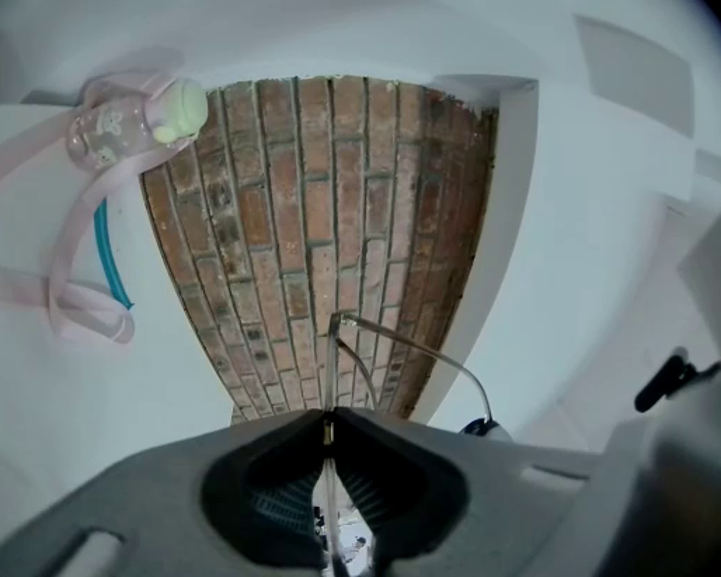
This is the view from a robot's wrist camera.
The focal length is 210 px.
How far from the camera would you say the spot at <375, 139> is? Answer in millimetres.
354 millimetres
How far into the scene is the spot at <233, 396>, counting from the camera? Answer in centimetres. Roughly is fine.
57 centimetres
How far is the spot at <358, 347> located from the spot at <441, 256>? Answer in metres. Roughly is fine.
0.34 metres
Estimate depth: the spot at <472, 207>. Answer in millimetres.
473 millimetres
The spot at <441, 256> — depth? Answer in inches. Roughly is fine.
20 inches
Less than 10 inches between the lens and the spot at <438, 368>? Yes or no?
No
